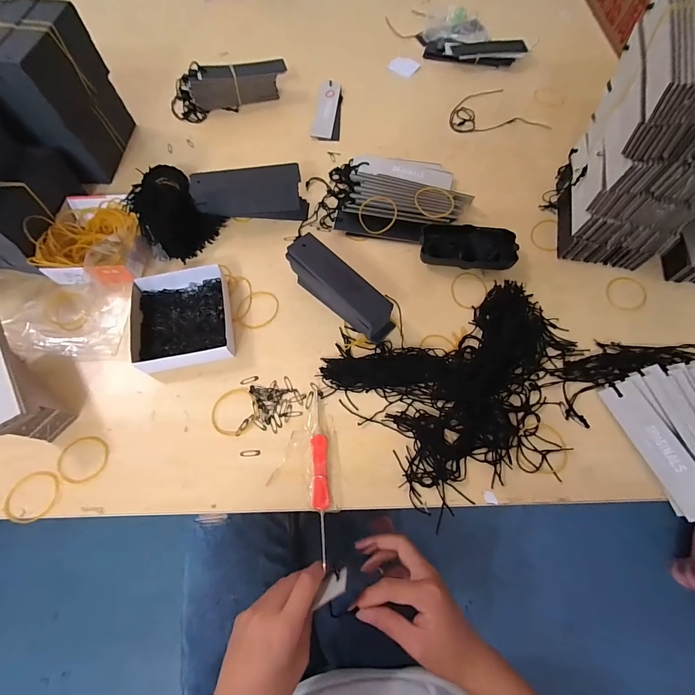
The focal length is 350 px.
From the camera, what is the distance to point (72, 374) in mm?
367

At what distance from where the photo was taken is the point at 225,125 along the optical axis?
0.53 meters

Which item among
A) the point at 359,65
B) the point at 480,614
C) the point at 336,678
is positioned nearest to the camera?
the point at 336,678

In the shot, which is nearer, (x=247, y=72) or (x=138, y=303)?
(x=138, y=303)

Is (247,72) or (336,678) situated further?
(247,72)

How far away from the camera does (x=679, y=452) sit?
0.32m

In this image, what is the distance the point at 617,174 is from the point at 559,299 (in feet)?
0.43

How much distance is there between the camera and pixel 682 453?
316 millimetres

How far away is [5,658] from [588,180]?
150.0 cm

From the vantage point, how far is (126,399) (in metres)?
0.35

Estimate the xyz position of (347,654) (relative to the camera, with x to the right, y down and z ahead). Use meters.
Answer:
(0.000, 0.344, 0.388)

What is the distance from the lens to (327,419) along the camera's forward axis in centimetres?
34.9

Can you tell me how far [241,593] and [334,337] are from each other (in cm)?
30.1

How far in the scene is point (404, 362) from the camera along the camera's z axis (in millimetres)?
363

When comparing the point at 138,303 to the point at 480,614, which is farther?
the point at 480,614

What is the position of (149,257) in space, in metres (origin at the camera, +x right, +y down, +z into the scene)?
(-0.237, -0.107, 0.414)

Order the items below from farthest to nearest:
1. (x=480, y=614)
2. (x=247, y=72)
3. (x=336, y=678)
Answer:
(x=480, y=614) > (x=247, y=72) > (x=336, y=678)

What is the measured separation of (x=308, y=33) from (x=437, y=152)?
0.38 m

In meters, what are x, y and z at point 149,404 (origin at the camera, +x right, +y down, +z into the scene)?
(-0.200, 0.058, 0.351)

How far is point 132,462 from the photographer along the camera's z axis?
1.092 feet

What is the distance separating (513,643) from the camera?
2.701 ft

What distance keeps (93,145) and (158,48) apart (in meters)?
0.30

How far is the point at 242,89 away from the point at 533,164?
44.4 cm
